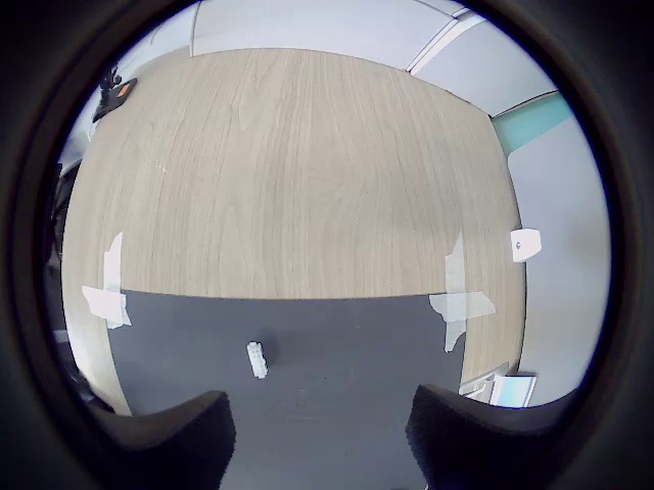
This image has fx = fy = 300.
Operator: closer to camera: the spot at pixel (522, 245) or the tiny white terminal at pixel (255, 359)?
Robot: The tiny white terminal at pixel (255, 359) is nearer.
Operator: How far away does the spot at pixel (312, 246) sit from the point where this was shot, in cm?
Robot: The spot at pixel (312, 246) sits about 25.2 centimeters away.
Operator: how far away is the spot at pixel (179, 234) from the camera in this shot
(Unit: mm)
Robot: It's roughly 222 millimeters from the lens.
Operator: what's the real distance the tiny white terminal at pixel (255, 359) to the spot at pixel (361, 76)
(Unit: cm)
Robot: ~34.8 centimeters
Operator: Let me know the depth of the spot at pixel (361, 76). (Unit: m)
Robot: Close to 0.306 meters.
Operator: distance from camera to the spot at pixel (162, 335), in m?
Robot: Roughly 0.202 meters.
